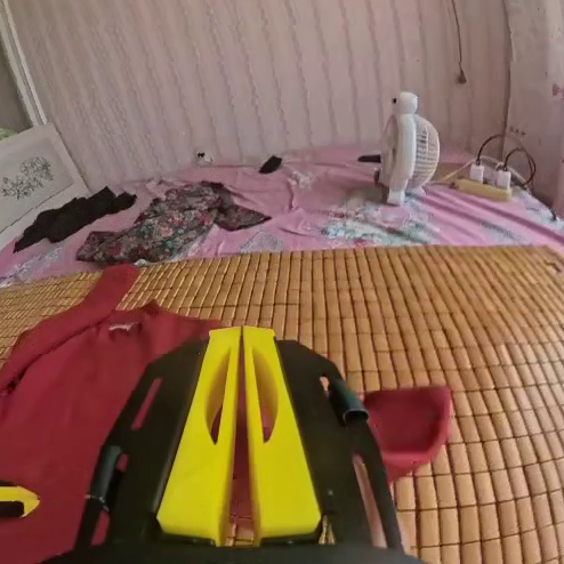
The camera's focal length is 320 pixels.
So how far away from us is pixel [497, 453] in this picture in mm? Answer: 330 millimeters.
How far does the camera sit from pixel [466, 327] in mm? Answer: 526 millimeters.
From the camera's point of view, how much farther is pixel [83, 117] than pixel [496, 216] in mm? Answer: 823 millimeters.
